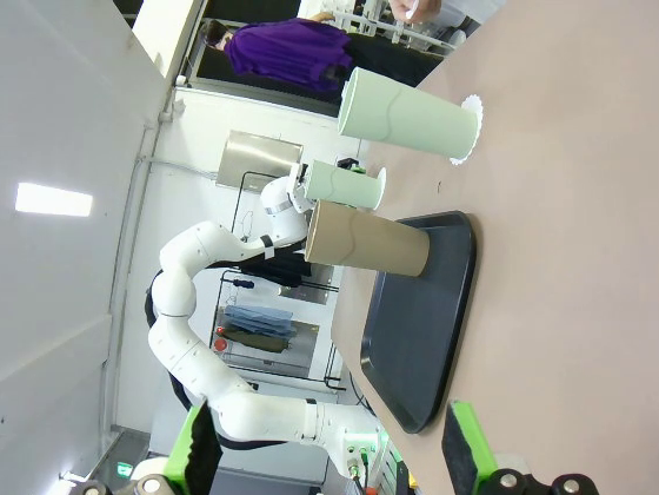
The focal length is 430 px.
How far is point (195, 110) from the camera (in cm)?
410.6
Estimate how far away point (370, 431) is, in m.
0.968
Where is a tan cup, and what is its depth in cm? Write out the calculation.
Position in the image: (346, 236)
Endpoints: (310, 229), (427, 253)
Size in the image = √((427 - 310)² + (253 - 229)²) = 119 px
Physical size ≈ 16.0 cm
Depth = focal length × physical size / size in the image = 430 × 16.0 / 119 = 57.8 cm
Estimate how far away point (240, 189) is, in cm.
420.7
